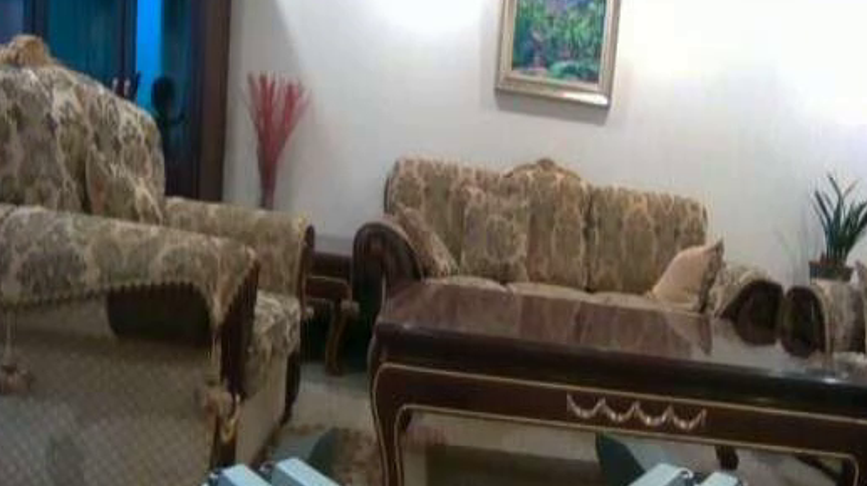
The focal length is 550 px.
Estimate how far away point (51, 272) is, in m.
1.318
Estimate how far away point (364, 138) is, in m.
3.708
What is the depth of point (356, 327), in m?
3.043
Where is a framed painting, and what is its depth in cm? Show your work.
Location: (557, 32)
Opposite edges: (500, 28), (616, 39)
Size in pixels = √((616 - 500)² + (39 - 28)²) = 117 px
Actual size ≈ 78.6 cm
Distance from the camera = focal length × actual size / size in pixels = 550 × 78.6 / 117 = 369.5 cm
